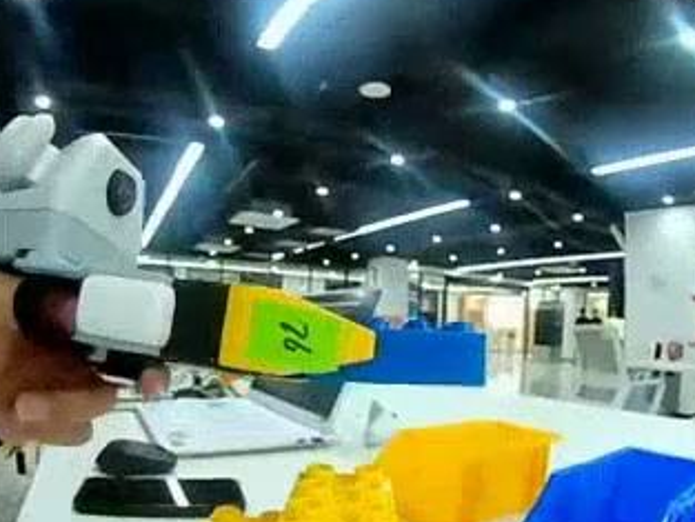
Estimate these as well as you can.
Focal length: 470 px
**Can you tell how far the spot at pixel (285, 323) is from the camera? (Unit: m) Reply in plain English.**
Looks like 0.14 metres.

**Can you tell how far the spot at pixel (147, 67) is from the camera? (Unit: m) Reply in plain English.**
Looks like 3.01 metres.

**Can you tell how far the spot at pixel (385, 198) is from the camera? (Unit: m) Reply in plain English.**
Looks like 5.02 metres.

**Can you tell how far the spot at pixel (272, 207) is from the camera? (Unit: m) Reply in plain English.**
Looks like 5.19 metres.

**Can you tell how far the spot at pixel (651, 58) is from the camera? (Unit: m) Reply in plain English.**
Looks like 2.42 metres.

